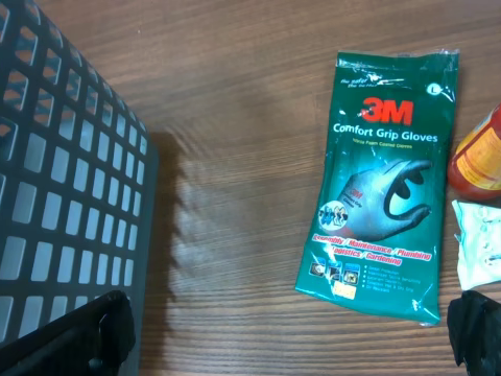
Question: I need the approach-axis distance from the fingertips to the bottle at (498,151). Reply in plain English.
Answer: Still 17.6 cm.

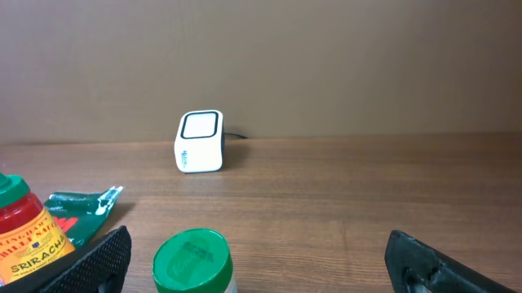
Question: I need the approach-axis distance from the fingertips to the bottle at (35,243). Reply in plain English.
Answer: Still 9.7 cm.

